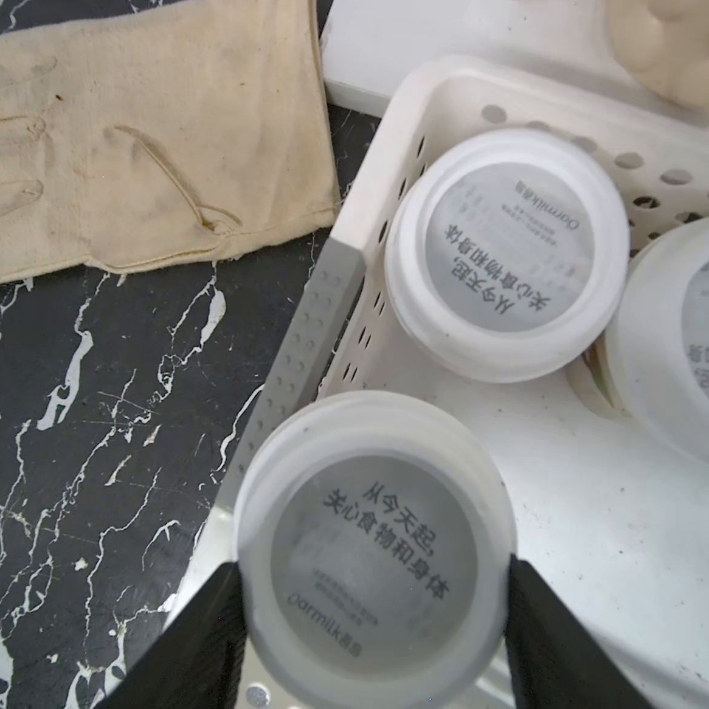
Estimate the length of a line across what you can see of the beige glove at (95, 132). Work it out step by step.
Real size ~ 13.8 cm
Opposite edges: (79, 21), (116, 272)
Apparent size = sqrt((116 - 79)**2 + (272 - 21)**2) = 254 px
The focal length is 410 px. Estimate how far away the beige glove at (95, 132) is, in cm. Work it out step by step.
Depth = focal length * real size / apparent size = 410 * 13.8 / 254 = 22.3 cm
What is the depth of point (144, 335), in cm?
21.3
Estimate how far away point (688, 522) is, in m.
0.179
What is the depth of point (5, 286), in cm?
22.3
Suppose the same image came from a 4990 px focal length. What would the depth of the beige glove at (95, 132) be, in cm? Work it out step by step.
Depth = focal length * real size / apparent size = 4990 * 13.8 / 254 = 271.1 cm
